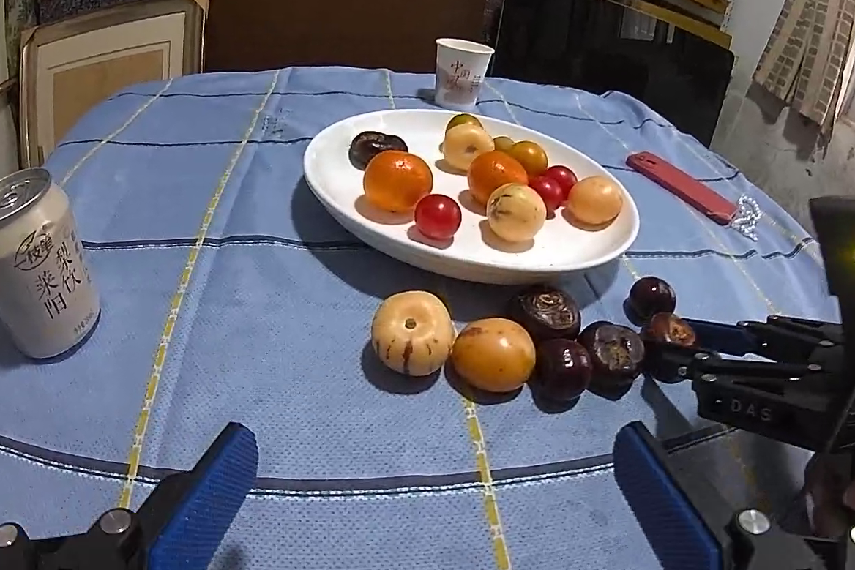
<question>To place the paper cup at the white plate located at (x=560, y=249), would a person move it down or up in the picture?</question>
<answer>down</answer>
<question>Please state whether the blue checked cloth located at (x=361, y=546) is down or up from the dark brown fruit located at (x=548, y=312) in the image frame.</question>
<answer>down</answer>
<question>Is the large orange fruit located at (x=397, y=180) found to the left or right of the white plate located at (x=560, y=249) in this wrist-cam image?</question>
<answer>left</answer>
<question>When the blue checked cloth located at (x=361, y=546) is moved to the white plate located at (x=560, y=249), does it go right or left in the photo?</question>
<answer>right</answer>
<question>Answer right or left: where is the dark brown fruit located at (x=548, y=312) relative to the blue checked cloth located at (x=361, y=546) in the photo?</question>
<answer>right</answer>
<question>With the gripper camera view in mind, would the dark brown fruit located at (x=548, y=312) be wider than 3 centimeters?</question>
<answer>yes</answer>
